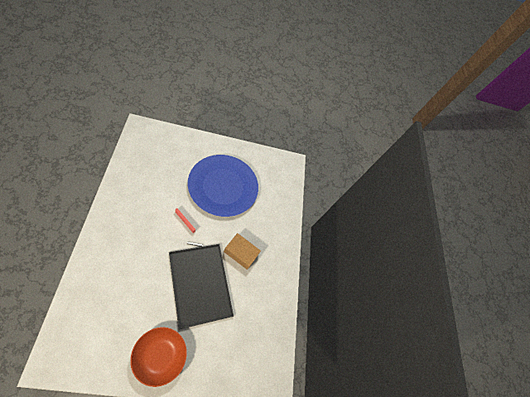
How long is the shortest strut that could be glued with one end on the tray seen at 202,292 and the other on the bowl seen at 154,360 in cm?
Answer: 2.1 cm
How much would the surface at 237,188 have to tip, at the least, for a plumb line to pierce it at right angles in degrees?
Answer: 0 degrees
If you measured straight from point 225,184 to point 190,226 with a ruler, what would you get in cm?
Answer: 21.6 cm
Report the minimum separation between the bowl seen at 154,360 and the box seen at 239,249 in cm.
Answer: 28.0 cm
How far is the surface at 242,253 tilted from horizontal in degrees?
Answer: 1 degree
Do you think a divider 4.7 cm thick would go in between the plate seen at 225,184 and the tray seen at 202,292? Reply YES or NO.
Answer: YES
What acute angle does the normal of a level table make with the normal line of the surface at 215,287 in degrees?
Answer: 0 degrees
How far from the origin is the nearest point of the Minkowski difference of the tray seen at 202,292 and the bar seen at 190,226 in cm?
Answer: 5.4 cm
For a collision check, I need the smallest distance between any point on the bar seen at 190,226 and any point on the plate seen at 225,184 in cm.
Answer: 6.1 cm
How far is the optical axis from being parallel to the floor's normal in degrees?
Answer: 30 degrees
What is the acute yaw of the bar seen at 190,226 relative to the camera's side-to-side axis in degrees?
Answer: 46 degrees
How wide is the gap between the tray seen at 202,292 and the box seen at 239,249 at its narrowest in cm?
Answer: 0.9 cm
